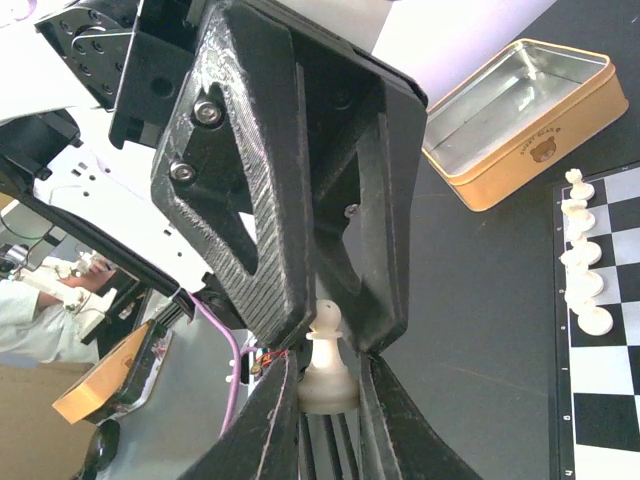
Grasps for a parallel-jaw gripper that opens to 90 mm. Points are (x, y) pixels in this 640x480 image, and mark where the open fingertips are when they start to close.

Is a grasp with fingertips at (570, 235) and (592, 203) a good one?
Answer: Yes

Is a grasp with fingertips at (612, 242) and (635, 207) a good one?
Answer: No

